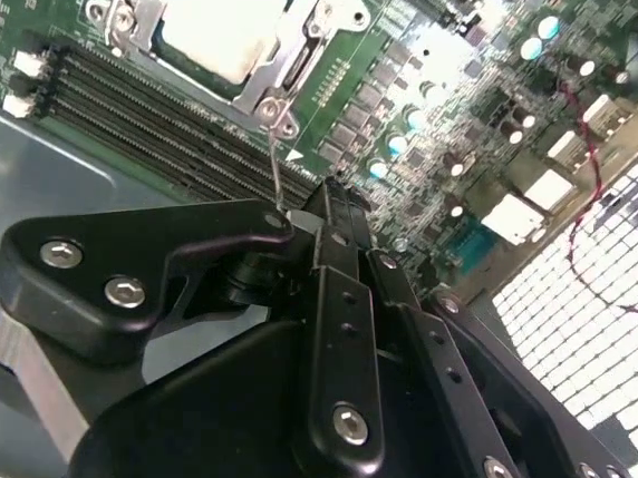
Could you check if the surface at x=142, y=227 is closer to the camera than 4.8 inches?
yes

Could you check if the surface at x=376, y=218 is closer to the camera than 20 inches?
yes

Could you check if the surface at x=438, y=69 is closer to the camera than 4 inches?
no

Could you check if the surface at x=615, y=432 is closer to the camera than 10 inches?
yes

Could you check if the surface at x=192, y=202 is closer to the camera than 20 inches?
yes

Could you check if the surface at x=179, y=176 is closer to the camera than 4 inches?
no

